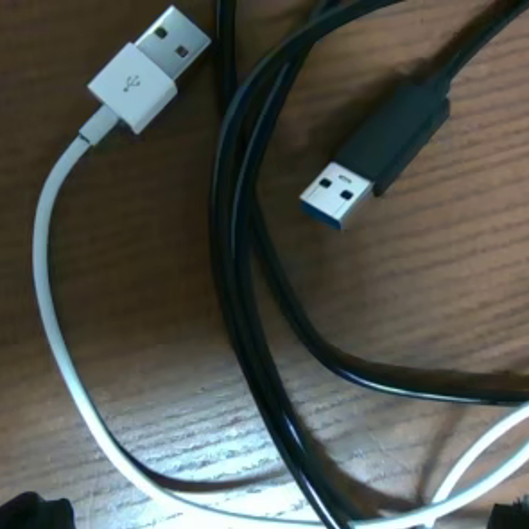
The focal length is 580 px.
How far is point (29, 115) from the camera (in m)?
0.124
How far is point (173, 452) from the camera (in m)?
0.139
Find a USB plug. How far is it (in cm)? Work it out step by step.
Location: (133, 83)
Opposite edges: (127, 44), (176, 90)
Apparent span = √((176 - 127)² + (90 - 44)²) = 67 px
True span ≈ 1.3 cm
Depth = focal length · true span / apparent span = 580 · 1.3 / 67 = 11.3 cm
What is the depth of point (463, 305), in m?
0.151
